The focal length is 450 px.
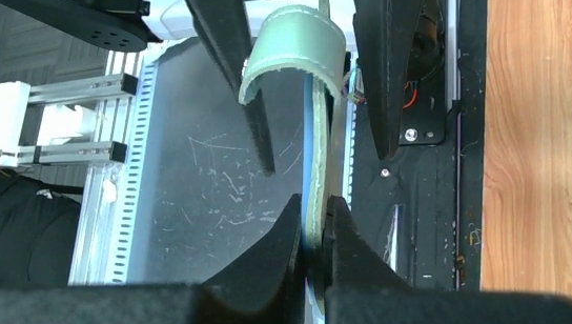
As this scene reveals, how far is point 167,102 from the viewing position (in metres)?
0.70

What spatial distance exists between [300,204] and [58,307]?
0.320 ft

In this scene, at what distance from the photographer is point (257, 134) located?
169mm

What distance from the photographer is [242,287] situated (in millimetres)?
78

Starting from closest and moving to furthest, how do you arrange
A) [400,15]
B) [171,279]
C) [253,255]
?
[253,255] → [400,15] → [171,279]

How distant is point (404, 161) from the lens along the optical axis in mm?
488

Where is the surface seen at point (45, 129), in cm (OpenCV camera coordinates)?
(-42.5, -5.8, 85.7)

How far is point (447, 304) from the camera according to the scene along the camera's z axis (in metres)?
0.03

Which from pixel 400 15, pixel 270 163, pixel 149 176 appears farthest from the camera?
pixel 149 176

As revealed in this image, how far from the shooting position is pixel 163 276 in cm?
64.4

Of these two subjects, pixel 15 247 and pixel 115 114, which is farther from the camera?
pixel 15 247

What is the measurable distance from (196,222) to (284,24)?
1.754 feet

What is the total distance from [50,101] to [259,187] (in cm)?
48.5

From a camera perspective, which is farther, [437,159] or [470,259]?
[437,159]

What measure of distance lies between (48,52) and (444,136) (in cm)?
255.8

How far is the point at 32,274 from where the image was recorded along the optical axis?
0.82 m

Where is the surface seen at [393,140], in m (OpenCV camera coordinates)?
(0.041, -0.008, 0.168)

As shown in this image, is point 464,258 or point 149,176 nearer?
point 464,258

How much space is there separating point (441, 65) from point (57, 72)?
240.2cm

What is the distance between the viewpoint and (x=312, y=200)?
11.5 centimetres

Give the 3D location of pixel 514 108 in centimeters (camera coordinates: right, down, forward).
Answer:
(23.3, -5.4, 43.5)

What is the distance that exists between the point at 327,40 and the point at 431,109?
1.257ft

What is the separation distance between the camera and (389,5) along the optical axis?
0.14m
